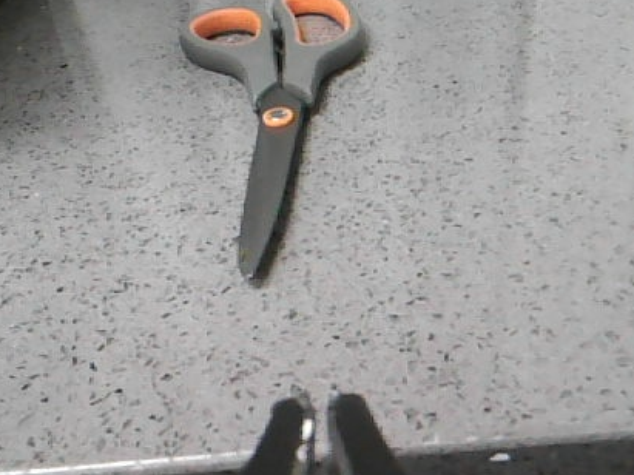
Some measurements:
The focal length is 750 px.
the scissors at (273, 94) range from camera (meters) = 0.28
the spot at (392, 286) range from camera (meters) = 0.20
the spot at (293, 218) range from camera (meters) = 0.23
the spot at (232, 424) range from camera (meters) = 0.17
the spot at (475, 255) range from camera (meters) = 0.21
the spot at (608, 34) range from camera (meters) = 0.31
